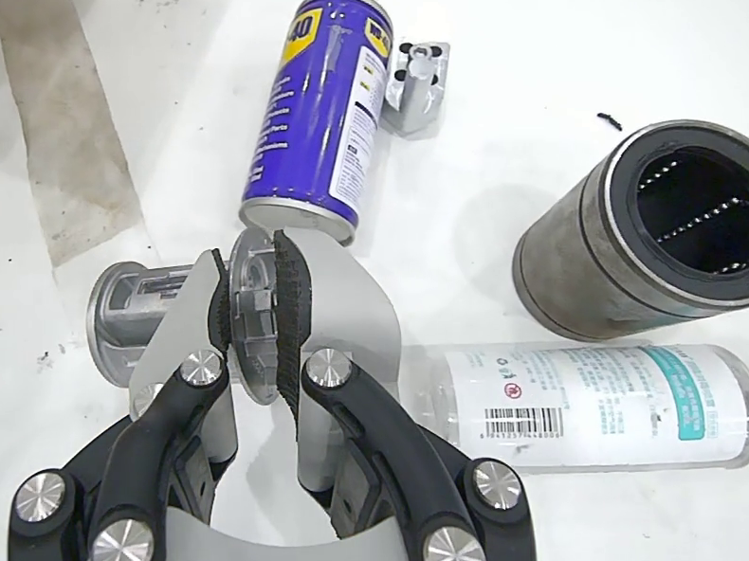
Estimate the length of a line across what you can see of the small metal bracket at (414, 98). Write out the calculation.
Actual size ~ 4.1 cm
Edges: (406, 138), (427, 41)
Apparent size = sqrt((427 - 406)**2 + (138 - 41)**2) = 99 px
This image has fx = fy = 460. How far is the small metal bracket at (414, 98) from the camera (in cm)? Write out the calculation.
Distance from the camera = focal length * actual size / apparent size = 460 * 4.1 / 99 = 19.1 cm
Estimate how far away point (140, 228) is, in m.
0.205
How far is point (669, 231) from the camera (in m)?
0.132
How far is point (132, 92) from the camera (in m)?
0.227
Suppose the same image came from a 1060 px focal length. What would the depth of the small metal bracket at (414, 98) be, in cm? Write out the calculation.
Distance from the camera = focal length * actual size / apparent size = 1060 * 4.1 / 99 = 43.9 cm
